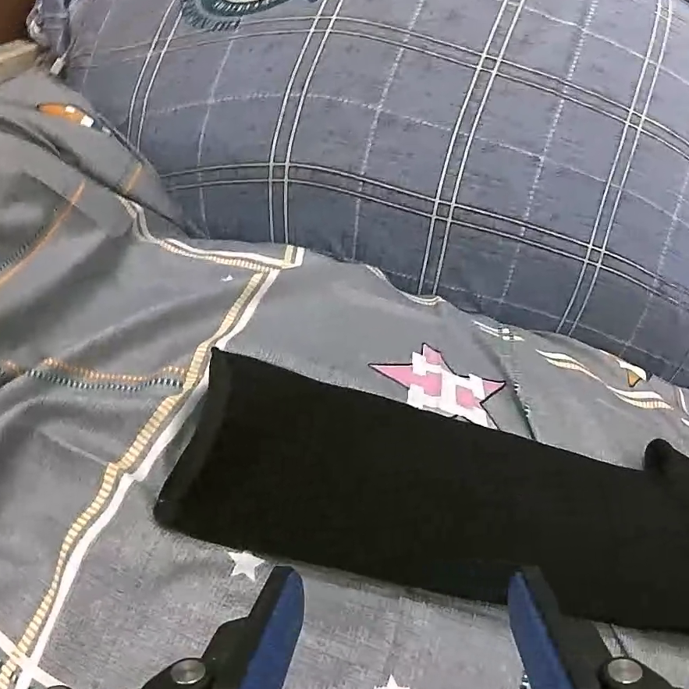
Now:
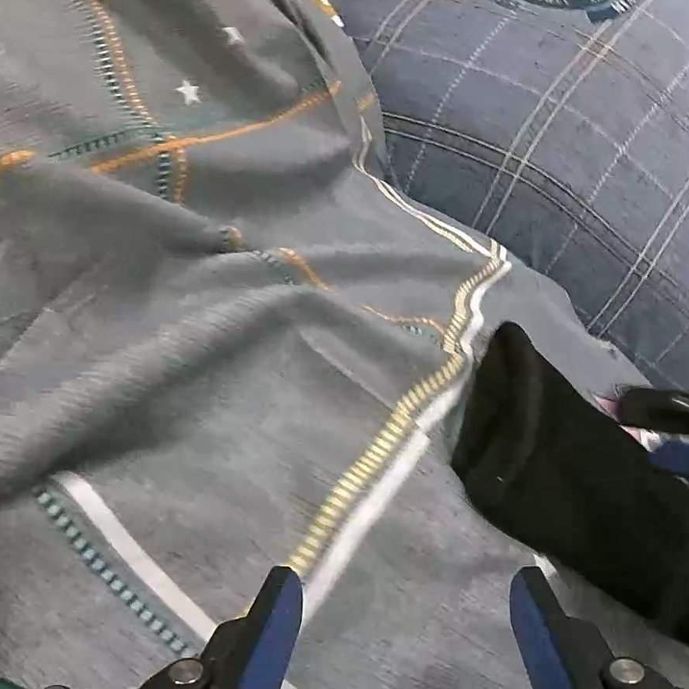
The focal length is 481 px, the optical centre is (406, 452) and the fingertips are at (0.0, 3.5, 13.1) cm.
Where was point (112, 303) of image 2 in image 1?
out of view
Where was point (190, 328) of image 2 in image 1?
out of view
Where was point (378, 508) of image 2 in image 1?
[88, 545]
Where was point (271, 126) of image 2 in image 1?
[31, 259]
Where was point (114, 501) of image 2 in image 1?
out of view
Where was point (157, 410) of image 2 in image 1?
out of view
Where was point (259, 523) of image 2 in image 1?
[29, 573]
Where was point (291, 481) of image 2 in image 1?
[45, 539]
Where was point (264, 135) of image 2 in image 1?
[23, 271]
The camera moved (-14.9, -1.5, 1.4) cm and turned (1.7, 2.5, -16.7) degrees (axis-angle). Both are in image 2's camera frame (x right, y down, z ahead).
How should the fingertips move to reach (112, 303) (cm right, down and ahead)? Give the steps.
Same point in image 1: out of view, so can't triangulate
Estimated depth ≈ 14.5 cm
Right of the camera ≈ -10.7 cm
Down from the camera ≈ -5.4 cm
Offset = (right, down, depth) - fingertips = (-10.7, -5.4, 14.5) - (0.0, 3.5, 13.1) = (-10.7, -8.9, 1.4) cm
Is that point where the fingertips would close? no
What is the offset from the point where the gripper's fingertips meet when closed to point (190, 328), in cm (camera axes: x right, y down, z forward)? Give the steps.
Same point in image 1: out of view, so can't triangulate
Estimated depth ≈ 13.3 cm
Right of the camera ≈ -6.6 cm
Down from the camera ≈ -3.8 cm
Offset = (right, down, depth) - fingertips = (-6.6, -3.8, 13.3) - (0.0, 3.5, 13.1) = (-6.6, -7.3, 0.2) cm
Is that point where the fingertips would close? no
